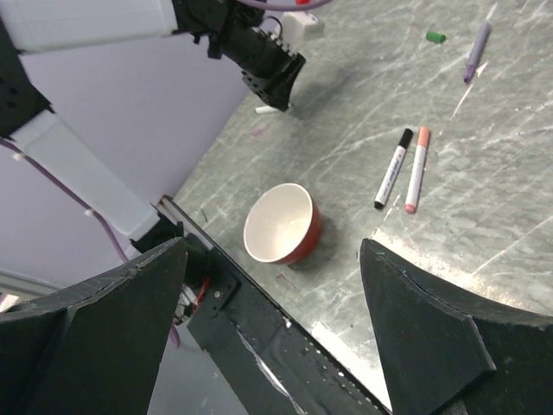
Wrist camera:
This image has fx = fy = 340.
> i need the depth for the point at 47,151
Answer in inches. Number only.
15.1
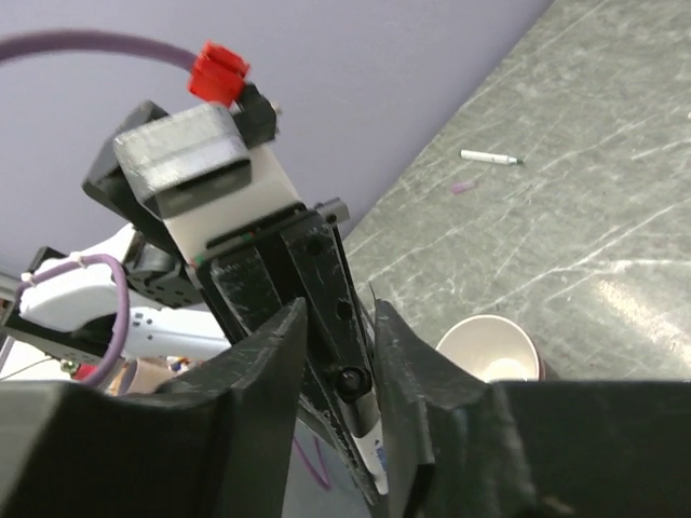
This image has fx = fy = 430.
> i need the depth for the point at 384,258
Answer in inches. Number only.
26.5
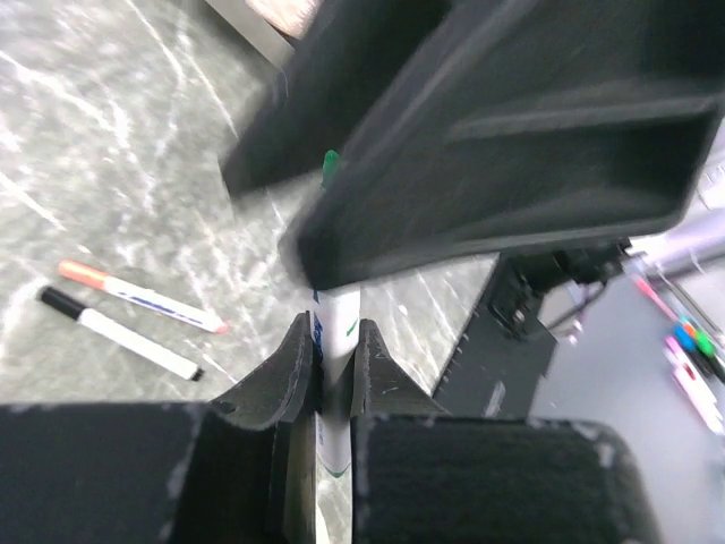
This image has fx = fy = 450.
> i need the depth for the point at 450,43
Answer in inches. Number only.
2.4
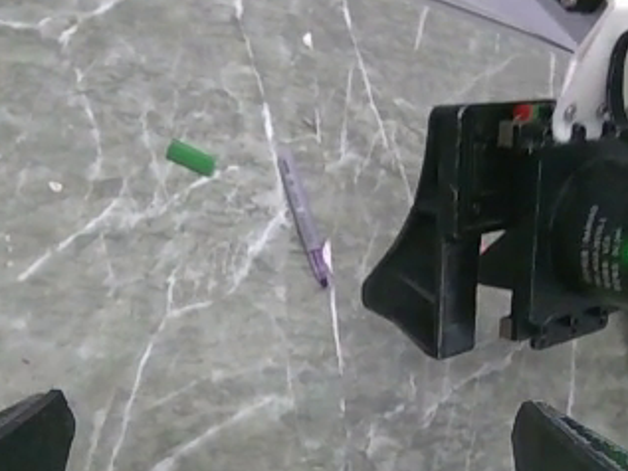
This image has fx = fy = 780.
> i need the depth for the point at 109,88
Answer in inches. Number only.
20.3
